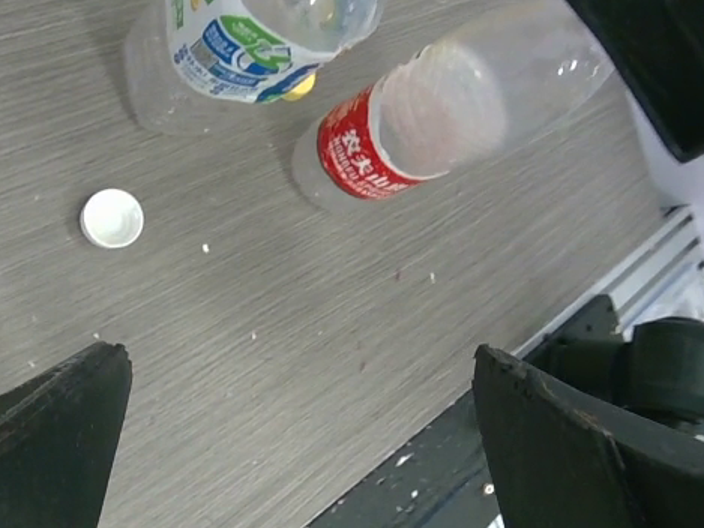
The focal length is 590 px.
Which of point (686, 287) or the white cap at (111, 218) is the shorter distance from the camera?
[A] point (686, 287)
[B] the white cap at (111, 218)
[B] the white cap at (111, 218)
i need the depth for point (659, 300)
[A] 137.0 cm
[B] 284.6 cm
[C] 591.3 cm
[D] 65.9 cm
[D] 65.9 cm
Estimate depth: point (454, 152).
[A] 43.7 cm
[B] 65.1 cm
[C] 29.3 cm
[C] 29.3 cm
What is the distance between the camera and point (306, 26)?
[A] 21.5 cm
[B] 37.4 cm
[A] 21.5 cm
Is point (270, 161) more in the foreground than point (410, 237)?
[A] Yes
[B] No
[A] Yes
Along the viewing direction, how far away is point (692, 320)?
[A] 62.5 cm
[B] 43.9 cm
[C] 89.1 cm
[B] 43.9 cm
